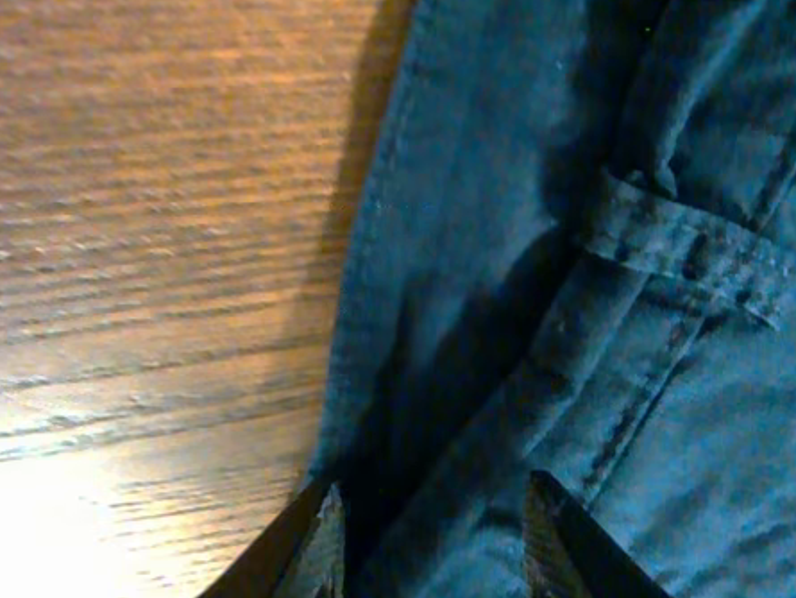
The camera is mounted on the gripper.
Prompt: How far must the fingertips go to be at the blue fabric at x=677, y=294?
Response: Approx. 5.8 cm.

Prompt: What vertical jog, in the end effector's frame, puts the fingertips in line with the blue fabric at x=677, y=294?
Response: Up: 2.5 cm.

